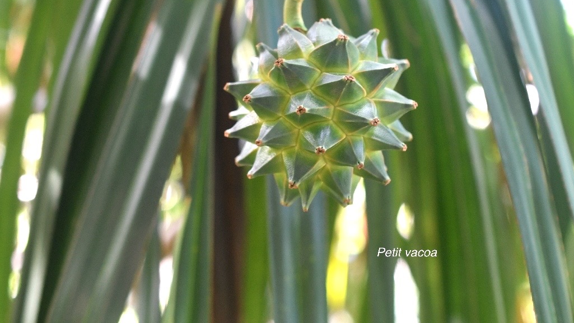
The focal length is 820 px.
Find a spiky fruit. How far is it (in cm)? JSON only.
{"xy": [320, 112], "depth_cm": 29.9}
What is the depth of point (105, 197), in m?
0.326
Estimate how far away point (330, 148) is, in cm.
30.0
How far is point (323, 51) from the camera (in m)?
0.305
